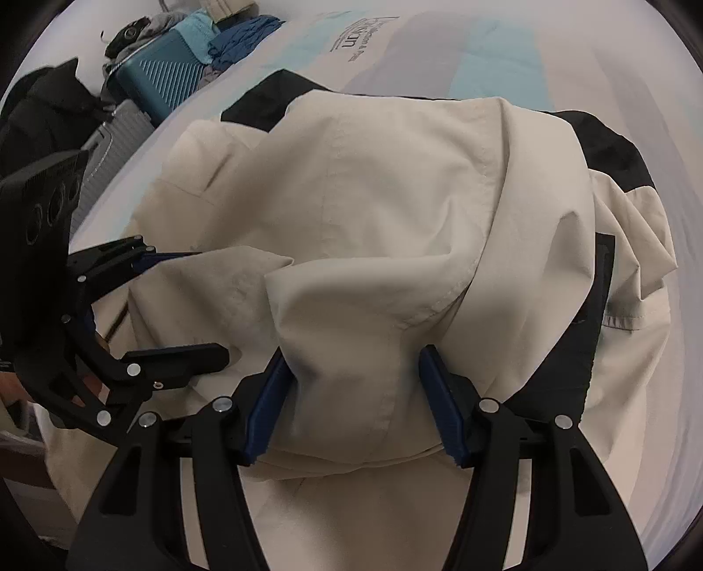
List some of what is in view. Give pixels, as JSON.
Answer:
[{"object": "teal suitcase", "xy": [163, 84]}]

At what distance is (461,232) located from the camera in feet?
0.304

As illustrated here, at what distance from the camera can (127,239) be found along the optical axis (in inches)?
6.31

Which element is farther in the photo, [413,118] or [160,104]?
[160,104]

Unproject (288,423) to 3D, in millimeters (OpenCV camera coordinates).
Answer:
(-26, 53, 90)

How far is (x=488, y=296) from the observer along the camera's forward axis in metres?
0.085

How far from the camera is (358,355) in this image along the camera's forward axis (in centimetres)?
9.1

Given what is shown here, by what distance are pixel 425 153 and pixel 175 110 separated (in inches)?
27.20

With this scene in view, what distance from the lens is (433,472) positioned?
10.5cm

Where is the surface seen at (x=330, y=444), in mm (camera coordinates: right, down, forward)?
(-10, 60, 88)

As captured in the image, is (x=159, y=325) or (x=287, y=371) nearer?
(x=287, y=371)

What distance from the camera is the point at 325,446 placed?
0.088 metres

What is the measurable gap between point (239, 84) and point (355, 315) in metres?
0.528

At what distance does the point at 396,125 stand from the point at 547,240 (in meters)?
0.086

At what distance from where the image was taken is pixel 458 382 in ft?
0.258

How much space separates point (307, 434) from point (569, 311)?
111 mm

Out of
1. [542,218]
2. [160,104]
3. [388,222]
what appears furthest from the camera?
[160,104]

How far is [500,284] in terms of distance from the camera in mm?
82
